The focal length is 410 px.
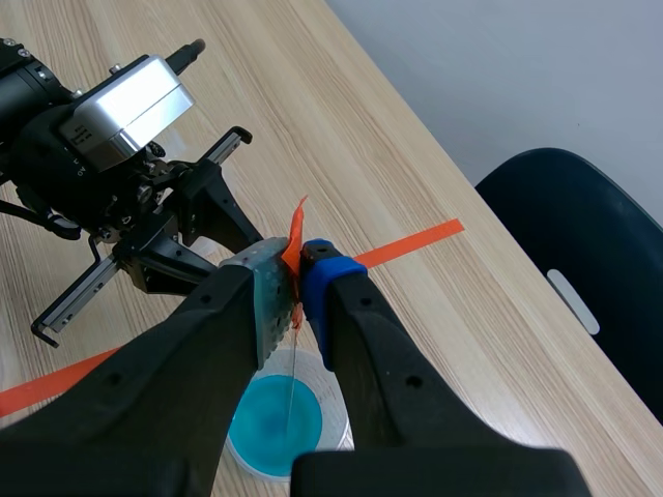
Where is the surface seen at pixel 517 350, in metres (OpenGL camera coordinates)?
(0.212, -0.123, -0.475)

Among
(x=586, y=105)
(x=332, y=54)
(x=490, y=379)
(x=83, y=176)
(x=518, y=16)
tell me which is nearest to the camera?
(x=83, y=176)

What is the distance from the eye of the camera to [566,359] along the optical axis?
0.486 m

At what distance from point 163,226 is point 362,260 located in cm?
28.3

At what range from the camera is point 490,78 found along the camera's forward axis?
923 millimetres

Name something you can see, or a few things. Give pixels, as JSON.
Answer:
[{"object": "beaker", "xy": [279, 424]}]

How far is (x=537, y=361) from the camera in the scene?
474mm

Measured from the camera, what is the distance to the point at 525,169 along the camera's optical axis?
59.9 cm

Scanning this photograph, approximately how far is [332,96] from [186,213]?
450 mm

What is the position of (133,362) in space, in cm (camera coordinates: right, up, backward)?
(-3.4, -2.0, -6.7)

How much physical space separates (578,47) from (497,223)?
50.1cm

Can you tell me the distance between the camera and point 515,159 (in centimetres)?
61.0

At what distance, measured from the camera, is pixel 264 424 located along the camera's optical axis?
35.3 cm

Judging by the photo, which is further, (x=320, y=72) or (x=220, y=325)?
(x=320, y=72)

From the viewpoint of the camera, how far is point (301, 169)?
0.534 meters

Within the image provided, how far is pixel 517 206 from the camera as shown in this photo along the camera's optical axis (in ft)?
2.016

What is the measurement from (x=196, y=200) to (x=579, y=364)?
0.485 metres

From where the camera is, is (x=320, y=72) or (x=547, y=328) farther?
(x=320, y=72)
